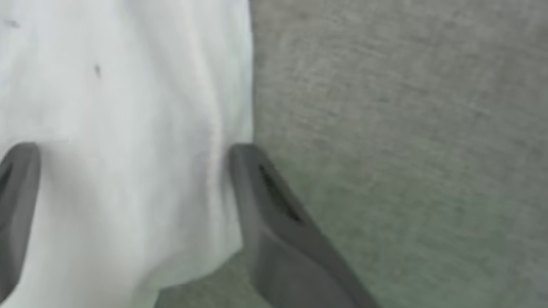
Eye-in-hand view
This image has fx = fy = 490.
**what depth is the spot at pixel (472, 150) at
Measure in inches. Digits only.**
4.6

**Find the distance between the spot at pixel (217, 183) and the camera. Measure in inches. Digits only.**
4.1

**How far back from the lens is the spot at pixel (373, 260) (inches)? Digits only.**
4.6

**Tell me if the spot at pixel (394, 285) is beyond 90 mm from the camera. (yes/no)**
yes

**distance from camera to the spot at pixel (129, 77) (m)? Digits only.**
0.090

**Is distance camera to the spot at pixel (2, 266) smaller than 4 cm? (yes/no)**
no

